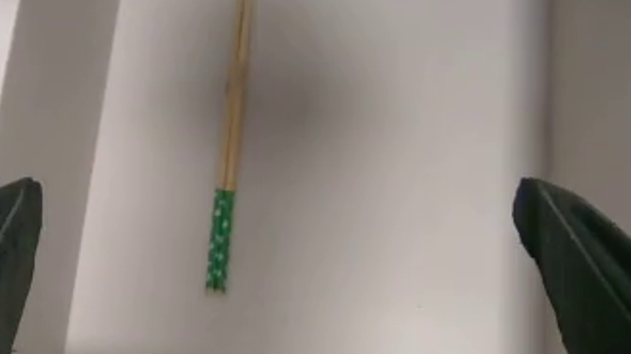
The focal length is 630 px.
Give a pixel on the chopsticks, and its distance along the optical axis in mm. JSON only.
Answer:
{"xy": [231, 135], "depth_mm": 470}

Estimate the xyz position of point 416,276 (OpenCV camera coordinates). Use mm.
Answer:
(70, 71, 454)

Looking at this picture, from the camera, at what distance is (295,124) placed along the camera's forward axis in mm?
474

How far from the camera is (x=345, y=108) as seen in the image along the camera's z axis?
47.2cm

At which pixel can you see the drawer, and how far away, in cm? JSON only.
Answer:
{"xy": [39, 152], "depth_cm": 37.9}

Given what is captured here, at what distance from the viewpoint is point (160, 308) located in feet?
1.480

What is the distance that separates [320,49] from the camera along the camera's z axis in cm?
47.8

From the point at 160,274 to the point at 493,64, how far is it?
0.281 meters

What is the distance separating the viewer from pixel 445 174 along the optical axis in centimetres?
46.1

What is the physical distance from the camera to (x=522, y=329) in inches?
17.36

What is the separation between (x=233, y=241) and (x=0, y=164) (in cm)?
18.1

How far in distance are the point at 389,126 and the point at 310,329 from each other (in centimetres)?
15.7

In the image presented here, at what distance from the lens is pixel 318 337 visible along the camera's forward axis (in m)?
0.449

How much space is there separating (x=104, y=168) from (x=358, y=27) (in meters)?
0.215

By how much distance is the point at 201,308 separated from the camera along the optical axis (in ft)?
1.488

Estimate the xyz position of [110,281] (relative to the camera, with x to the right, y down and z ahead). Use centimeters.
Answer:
(-15.1, 7.8, 44.9)
